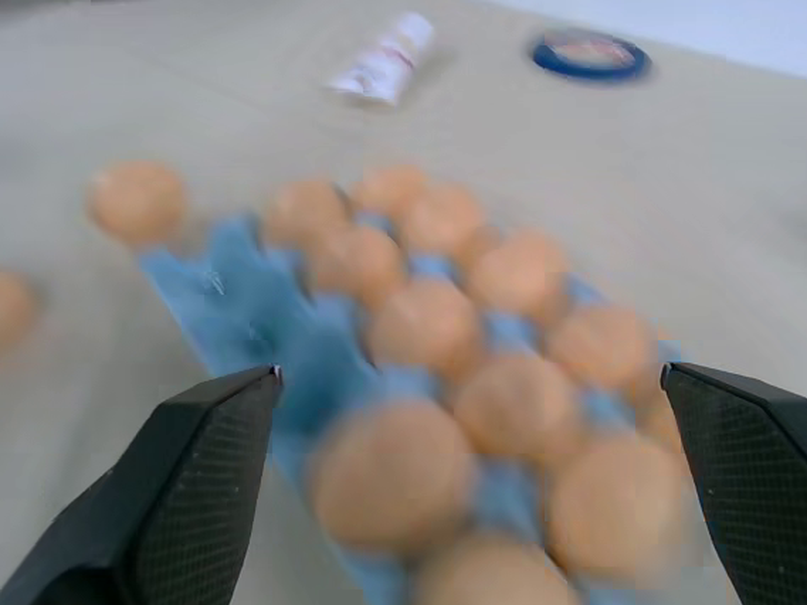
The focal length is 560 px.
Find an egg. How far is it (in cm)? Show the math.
Pixel: (392, 481)
Opposite edges: (311, 477), (475, 477)
Size in the image = 475 − 311 = 164 px
Actual size ≈ 4.9 cm
Distance from the camera = focal length × actual size ÷ size in the image = 560 × 4.9 ÷ 164 = 16.7 cm
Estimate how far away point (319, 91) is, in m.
0.470
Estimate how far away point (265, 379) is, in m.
0.093
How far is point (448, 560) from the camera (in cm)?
15.0
